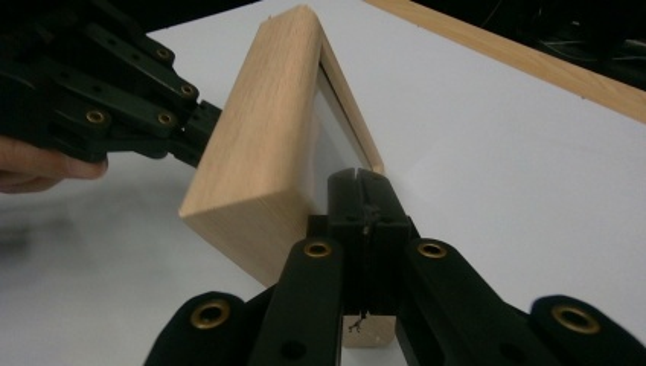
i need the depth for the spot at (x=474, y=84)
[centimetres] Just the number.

32.2

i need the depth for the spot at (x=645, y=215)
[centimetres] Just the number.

21.7

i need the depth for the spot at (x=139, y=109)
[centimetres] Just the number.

12.7

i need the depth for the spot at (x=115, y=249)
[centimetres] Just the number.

20.8

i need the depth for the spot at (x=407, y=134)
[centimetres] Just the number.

27.5

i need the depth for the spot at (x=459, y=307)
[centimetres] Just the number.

5.5

